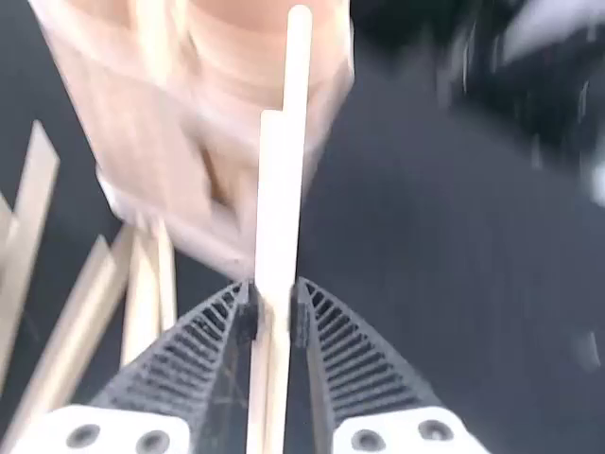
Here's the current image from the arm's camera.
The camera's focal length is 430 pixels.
<question>What's the camera depth reading for point (527, 208)? Reply in plain English.</question>
<answer>Around 39.7 cm.</answer>
<question>Checking: how far is point (440, 373) from my camera right now? Reply in plain English.</question>
<answer>Roughly 31.1 cm.</answer>
<question>What's the depth of point (491, 354) in this frame? Reply in plain English.</question>
<answer>Depth: 32.5 cm.</answer>
<question>Please report the distance between the lens and point (211, 237). Reply in plain English.</question>
<answer>Its depth is about 31.8 cm.</answer>
